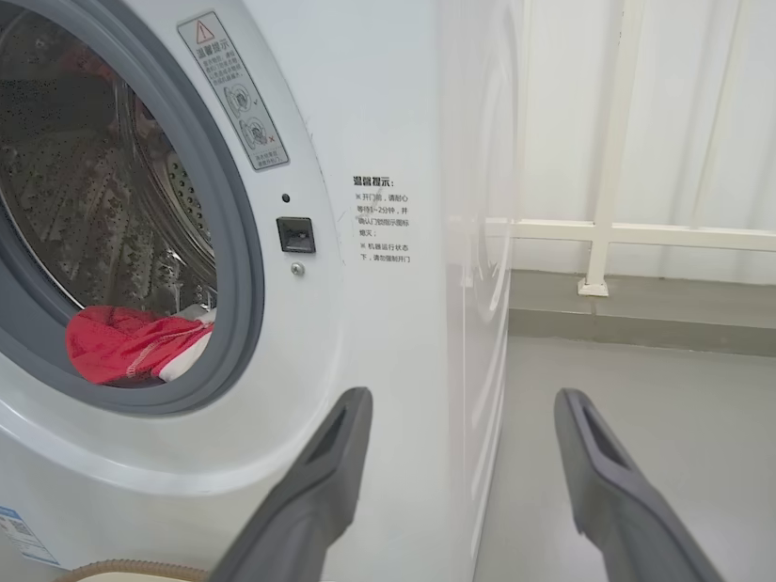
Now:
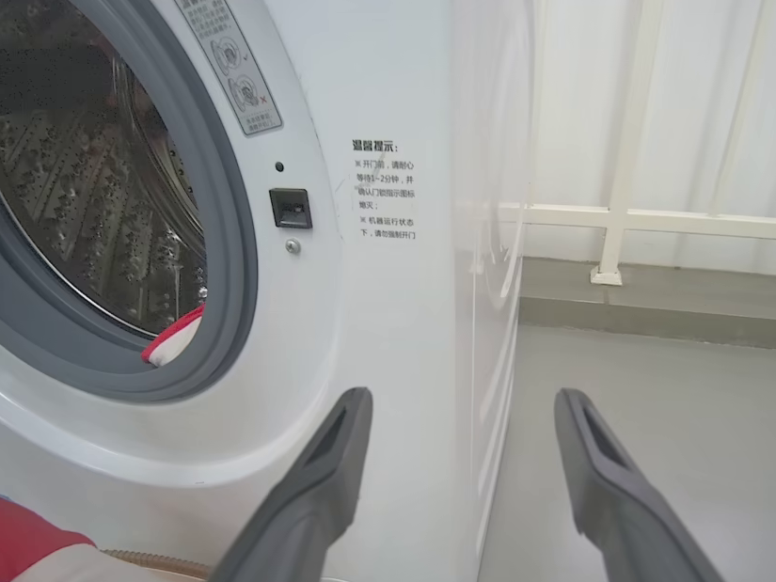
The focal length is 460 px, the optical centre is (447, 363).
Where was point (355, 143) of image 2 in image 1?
[355, 179]
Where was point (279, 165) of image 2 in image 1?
[286, 197]
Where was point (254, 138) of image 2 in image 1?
[263, 173]
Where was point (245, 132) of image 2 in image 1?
[255, 167]
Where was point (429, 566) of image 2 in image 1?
[426, 567]
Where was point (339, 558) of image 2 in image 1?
[337, 561]
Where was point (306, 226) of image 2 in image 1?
[309, 250]
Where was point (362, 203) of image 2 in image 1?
[362, 231]
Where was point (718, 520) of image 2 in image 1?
[703, 521]
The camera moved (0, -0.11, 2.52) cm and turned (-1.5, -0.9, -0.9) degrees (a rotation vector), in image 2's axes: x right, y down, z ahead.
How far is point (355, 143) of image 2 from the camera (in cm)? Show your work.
Same point in image 1: (355, 179)
Lens distortion: small
Corrected for the turn = (355, 179) rotated by (1.5, 0.9, 0.9) degrees = (365, 164)
Shift in y = 164 − 143 = 21 px
Pixels from centre = 164 − 363 = -199 px
Depth = (focal length × move down − pixels from centre × move ahead) / shift = (460 × (-0.11) − (-199) × 2.52) / 21 = (-50.6 − (-501.48)) / 21 = 450.88 / 21 = 21.5 cm
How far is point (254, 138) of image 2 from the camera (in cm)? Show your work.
Same point in image 1: (263, 173)
Lens distortion: small
Corrected for the turn = (263, 173) rotated by (1.5, 0.9, 0.9) degrees = (272, 157)
Shift in y = 157 − 138 = 19 px
Pixels from centre = 157 − 363 = -206 px
Depth = (focal length × move down − pixels from centre × move ahead) / shift = (460 × (-0.11) − (-206) × 2.52) / 19 = (-50.6 − (-519.12)) / 19 = 468.52 / 19 = 24.7 cm
